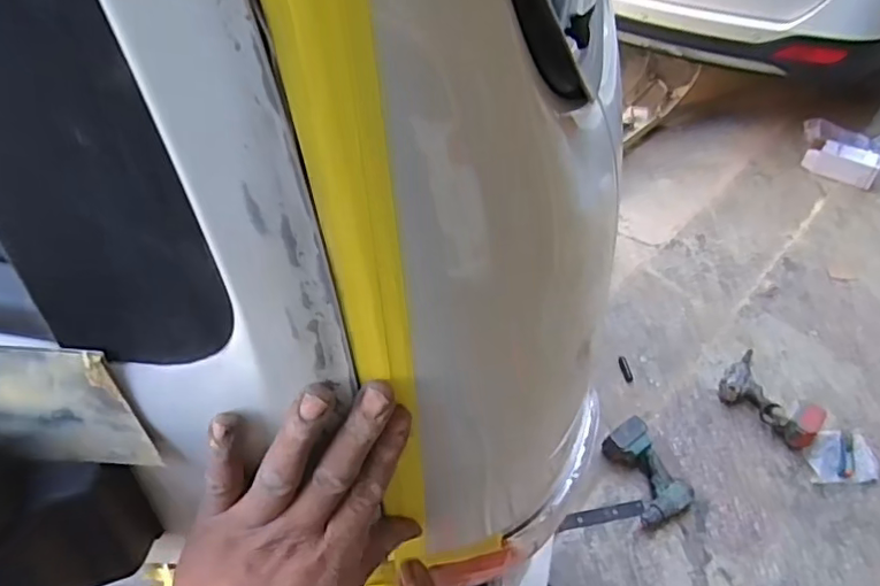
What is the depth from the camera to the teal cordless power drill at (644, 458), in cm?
159.2
